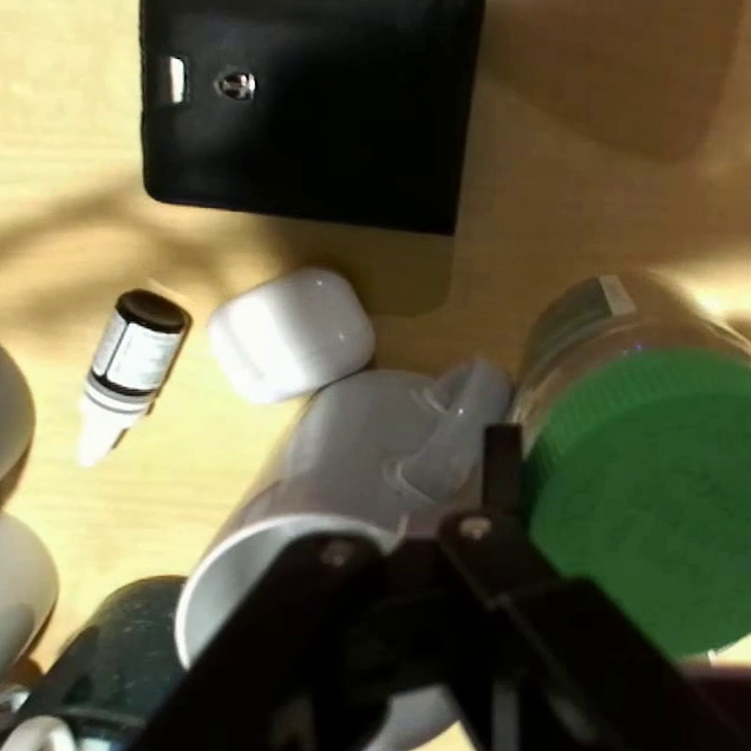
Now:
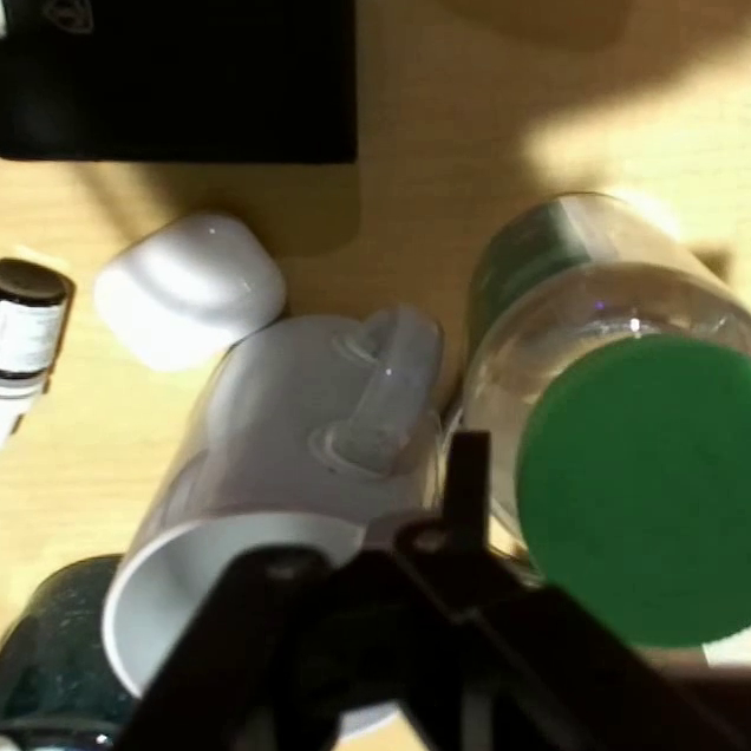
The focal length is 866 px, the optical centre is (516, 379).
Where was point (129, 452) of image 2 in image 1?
[210, 479]
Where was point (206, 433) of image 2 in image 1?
[284, 464]
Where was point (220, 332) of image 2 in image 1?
[312, 374]
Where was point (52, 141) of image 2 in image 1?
[201, 188]
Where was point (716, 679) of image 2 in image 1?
on the gripper
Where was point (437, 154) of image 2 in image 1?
[524, 238]
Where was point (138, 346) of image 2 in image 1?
[238, 379]
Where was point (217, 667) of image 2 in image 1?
on the gripper
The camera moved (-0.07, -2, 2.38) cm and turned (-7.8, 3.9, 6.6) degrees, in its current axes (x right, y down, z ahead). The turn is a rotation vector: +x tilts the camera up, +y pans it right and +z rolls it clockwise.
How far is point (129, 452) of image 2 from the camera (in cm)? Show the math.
Same point in image 1: (210, 479)
Lens distortion: small
Corrected for the turn = (210, 479) rotated by (7.8, -3.9, -6.6) degrees = (152, 400)
Disparity in y = 400 − 452 = -52 px
Pixels from centre = 400 − 379 = 21 px
Depth = (focal length × move down − pixels from centre × move ahead) / disparity = (866 × (-2) − 21 × 2.38) / (-52) = (-1732 − 49.98) / (-52) = -1781.98 / (-52) = 34.3 cm
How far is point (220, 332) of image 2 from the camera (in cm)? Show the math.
Same point in image 1: (312, 374)
Lens distortion: small
Corrected for the turn = (312, 374) rotated by (7.8, -3.9, -6.6) degrees = (241, 282)
Disparity in y = 282 − 332 = -50 px
Pixels from centre = 282 − 379 = -97 px
Depth = (focal length × move down − pixels from centre × move ahead) / disparity = (866 × (-2) − (-97) × 2.38) / (-50) = (-1732 − (-230.86)) / (-50) = -1501.14 / (-50) = 30.0 cm
